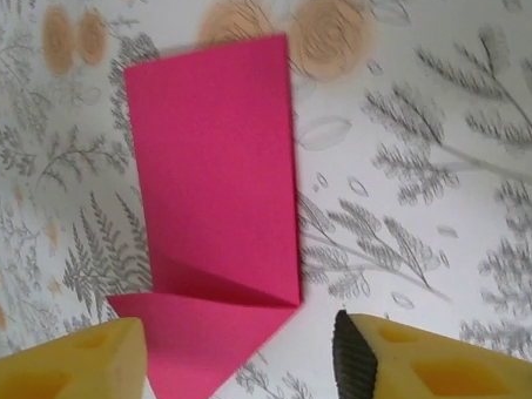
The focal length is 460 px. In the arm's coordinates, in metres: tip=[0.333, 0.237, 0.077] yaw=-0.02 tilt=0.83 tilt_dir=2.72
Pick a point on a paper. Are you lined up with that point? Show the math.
Paper: at (210, 174)
Going straight down, the gripper lands at: (394, 254)
Error right in the picture ~ -0.081 m
Error up in the picture ~ 0.016 m
Picture right, in the arm's axes = (cos(yaw), sin(yaw)) = (cos(-0.02), sin(-0.02)) = (1.000, -0.020)
Picture up, in the arm's axes = (-sin(yaw), cos(yaw)) = (0.020, 1.000)
Move = error right * picture right + error up * picture up = -0.081 * (1.000, -0.020) + 0.016 * (0.020, 1.000) = (-0.081, 0.018) m
New position = tip + move = (0.333, 0.237) + (-0.081, 0.018) = (0.252, 0.255) m
Length of the move = sqrt((-0.081)**2 + 0.018**2) = 0.083 m
Lined up (within 0.02 m)? 0.083 >= 0.02, so no
